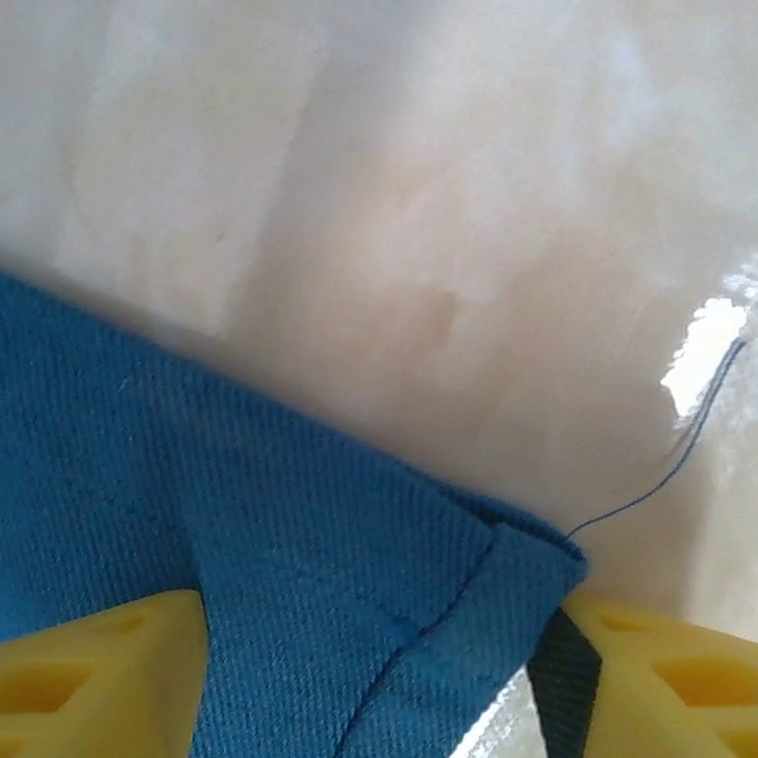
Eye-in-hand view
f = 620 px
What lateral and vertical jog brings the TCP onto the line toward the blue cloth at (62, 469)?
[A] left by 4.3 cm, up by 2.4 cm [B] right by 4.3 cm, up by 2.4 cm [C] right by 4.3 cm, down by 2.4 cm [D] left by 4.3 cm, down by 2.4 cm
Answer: [A]
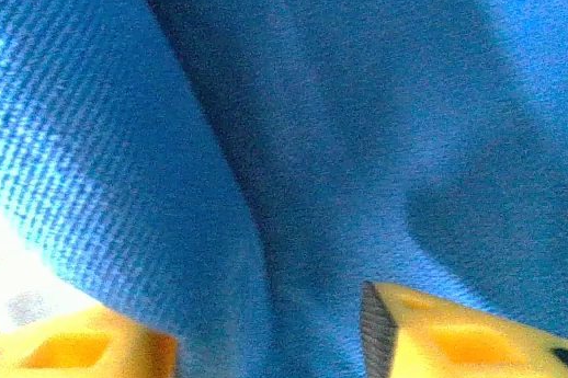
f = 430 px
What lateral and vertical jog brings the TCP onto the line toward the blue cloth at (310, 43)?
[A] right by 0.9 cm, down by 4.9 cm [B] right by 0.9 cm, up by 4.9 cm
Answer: [B]
